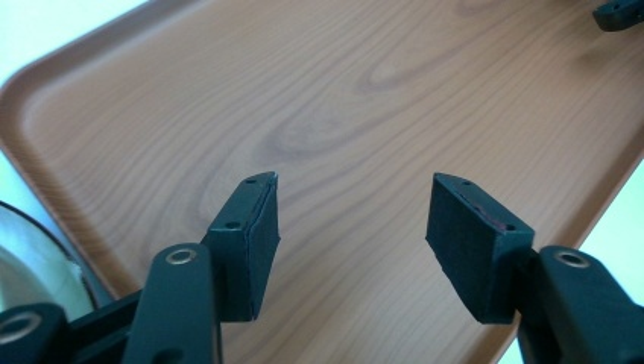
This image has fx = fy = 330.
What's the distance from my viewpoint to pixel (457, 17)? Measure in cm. 22.9 centimetres
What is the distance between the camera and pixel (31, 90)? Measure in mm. 175 millimetres
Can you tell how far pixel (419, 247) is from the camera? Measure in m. 0.172 metres
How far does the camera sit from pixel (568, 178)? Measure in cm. 19.6 centimetres
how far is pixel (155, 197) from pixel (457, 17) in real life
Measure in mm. 226 millimetres
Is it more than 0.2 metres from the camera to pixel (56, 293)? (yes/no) no
